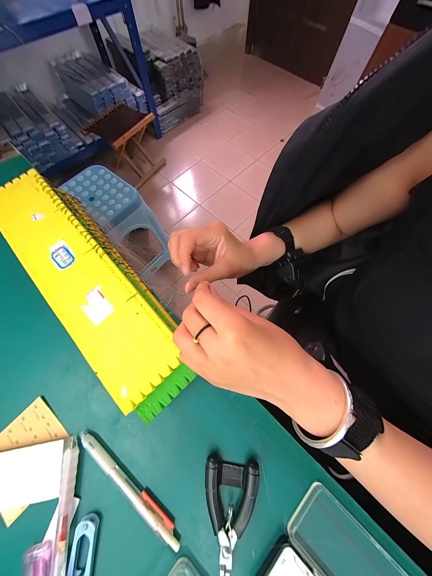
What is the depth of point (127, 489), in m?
0.19
